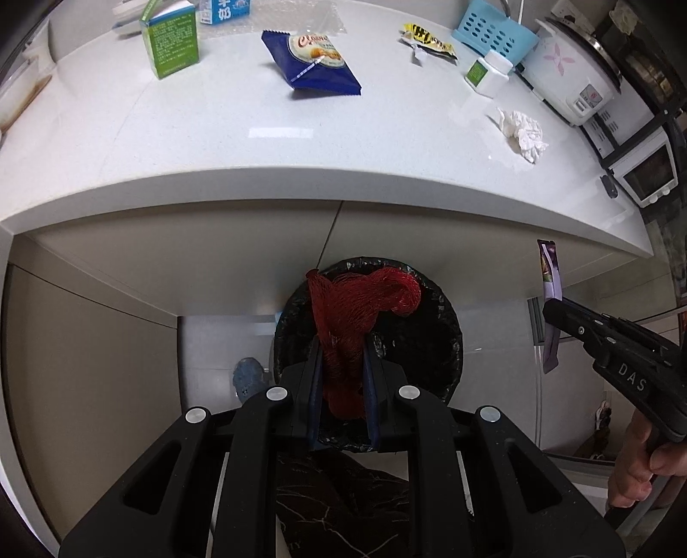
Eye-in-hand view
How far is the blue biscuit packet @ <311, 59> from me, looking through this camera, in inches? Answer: Roughly 6.0 inches.
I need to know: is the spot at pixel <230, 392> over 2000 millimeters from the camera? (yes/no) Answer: No.
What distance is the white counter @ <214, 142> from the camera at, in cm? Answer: Roughly 15.0 centimeters.
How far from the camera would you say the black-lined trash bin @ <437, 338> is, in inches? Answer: Roughly 16.2 inches.
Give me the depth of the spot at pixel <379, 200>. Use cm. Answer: Roughly 20.1 centimeters.
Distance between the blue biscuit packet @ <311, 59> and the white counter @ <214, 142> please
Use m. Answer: Roughly 0.101 meters.
